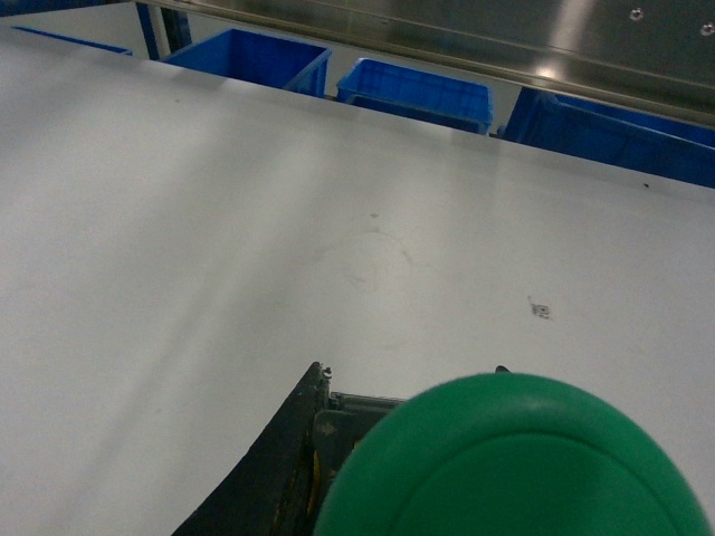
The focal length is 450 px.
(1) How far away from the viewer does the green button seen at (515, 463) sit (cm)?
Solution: about 6.1 centimeters
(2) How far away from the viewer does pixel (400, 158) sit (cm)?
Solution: about 46.7 centimeters
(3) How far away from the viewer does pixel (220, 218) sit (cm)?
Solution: about 38.2 centimeters
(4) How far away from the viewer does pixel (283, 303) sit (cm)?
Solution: about 33.1 centimeters
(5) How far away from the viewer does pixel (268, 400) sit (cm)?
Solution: about 28.0 centimeters
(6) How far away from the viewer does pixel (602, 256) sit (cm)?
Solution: about 41.2 centimeters
